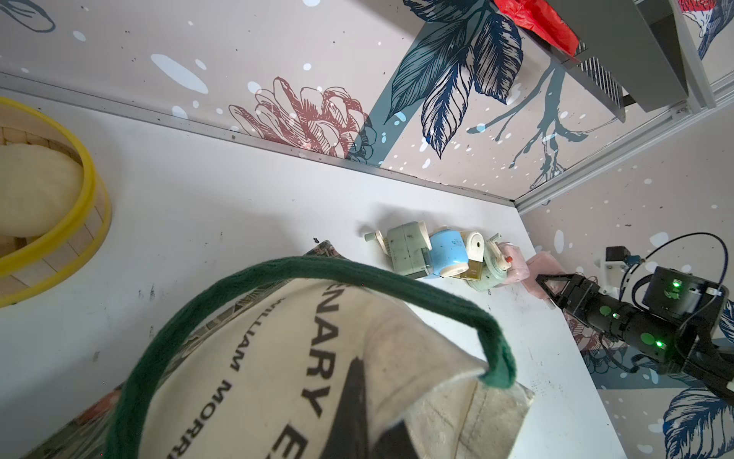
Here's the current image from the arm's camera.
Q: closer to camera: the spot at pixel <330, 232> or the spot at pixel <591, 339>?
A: The spot at pixel <330, 232>.
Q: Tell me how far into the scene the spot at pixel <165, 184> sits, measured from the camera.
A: 322 mm.
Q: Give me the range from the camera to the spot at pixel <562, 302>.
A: 480 mm.
